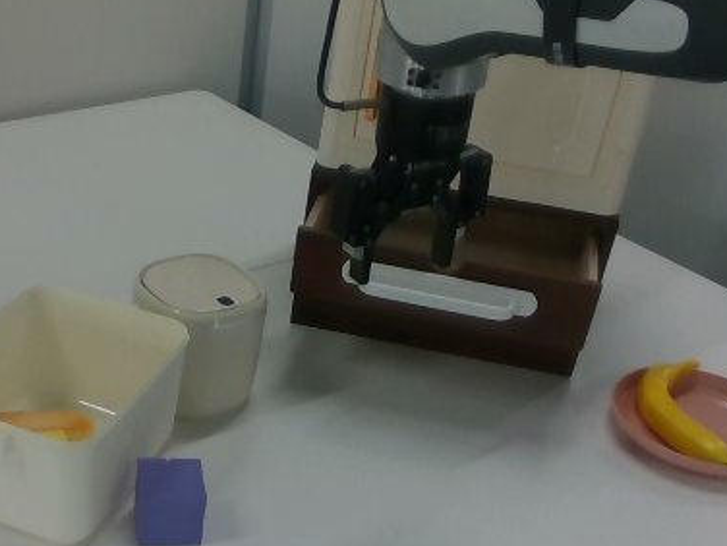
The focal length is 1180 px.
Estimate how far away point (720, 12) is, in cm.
63.1
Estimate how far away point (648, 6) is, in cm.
65.4
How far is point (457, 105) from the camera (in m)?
0.91
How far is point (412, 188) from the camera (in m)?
0.95
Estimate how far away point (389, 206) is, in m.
0.96
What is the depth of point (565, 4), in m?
0.69
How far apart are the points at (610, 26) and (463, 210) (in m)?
0.35
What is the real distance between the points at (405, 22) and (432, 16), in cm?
2.3
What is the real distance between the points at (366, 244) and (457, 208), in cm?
8.8
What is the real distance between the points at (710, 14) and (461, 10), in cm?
15.3
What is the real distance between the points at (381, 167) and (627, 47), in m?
0.30
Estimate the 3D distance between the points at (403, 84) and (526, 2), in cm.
19.9
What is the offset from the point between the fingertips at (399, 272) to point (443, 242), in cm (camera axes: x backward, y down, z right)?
-0.5, -2.6, 3.9
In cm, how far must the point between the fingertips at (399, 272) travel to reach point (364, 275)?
4.7
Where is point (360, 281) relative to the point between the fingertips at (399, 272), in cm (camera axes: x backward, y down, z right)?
2.8, 1.1, -3.7
